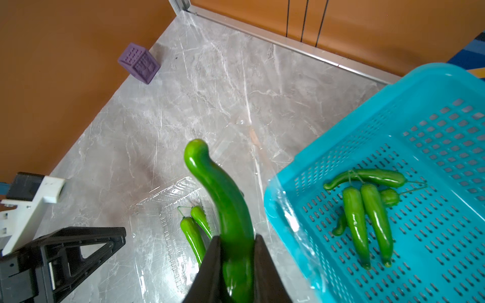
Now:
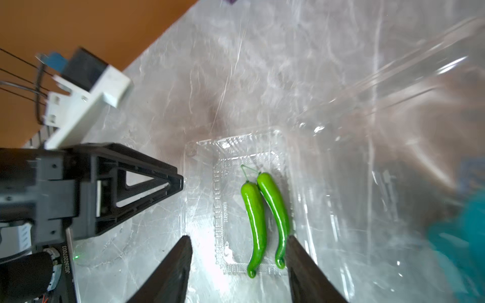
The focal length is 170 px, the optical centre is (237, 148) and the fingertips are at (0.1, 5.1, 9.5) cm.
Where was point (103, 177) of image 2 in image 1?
[53, 258]
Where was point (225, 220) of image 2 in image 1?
[177, 253]
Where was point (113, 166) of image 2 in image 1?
[60, 248]
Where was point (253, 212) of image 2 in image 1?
[192, 240]
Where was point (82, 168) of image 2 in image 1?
[34, 258]
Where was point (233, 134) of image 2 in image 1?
[168, 185]
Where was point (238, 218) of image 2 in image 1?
[186, 247]
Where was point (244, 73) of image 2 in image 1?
[168, 135]
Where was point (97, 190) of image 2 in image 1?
[50, 270]
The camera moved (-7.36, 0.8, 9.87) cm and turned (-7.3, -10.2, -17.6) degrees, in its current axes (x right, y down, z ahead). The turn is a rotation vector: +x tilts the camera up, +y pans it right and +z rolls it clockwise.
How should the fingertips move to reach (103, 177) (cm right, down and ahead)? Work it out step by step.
Match in image 1: (53, 258)
Lens distortion: small
Without the rotation = (53, 258) rotated by (7.3, 10.2, 17.6) degrees = (99, 172)
Shift in y = 172 - 177 = -5 px, too small to triangulate
Estimated depth ≈ 14.1 cm
Right of the camera ≈ -11.1 cm
Down from the camera ≈ 2.2 cm
From the fingertips = (right, down, depth) - fingertips = (-11.1, 2.2, 14.1) - (0.1, 5.1, 9.5) = (-11.2, -2.9, 4.6) cm
Would closing now pinch that exact spot? no
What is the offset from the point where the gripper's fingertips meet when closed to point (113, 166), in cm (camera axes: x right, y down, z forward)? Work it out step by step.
Match in image 1: (60, 248)
Lens distortion: small
Without the rotation = (60, 248) rotated by (7.3, 10.2, 17.6) degrees = (105, 167)
Shift in x = 105 - 113 = -8 px, too small to triangulate
Estimated depth ≈ 14.7 cm
Right of the camera = (x - centre x) · depth / focal length = (113 - 237) · 14.7 / 170 = -10.7 cm
Down from the camera = (y - centre y) · depth / focal length = (166 - 148) · 14.7 / 170 = 1.6 cm
From the fingertips = (right, down, depth) - fingertips = (-10.7, 1.6, 14.7) - (0.1, 5.1, 9.5) = (-10.8, -3.5, 5.2) cm
Would closing now pinch that exact spot? no
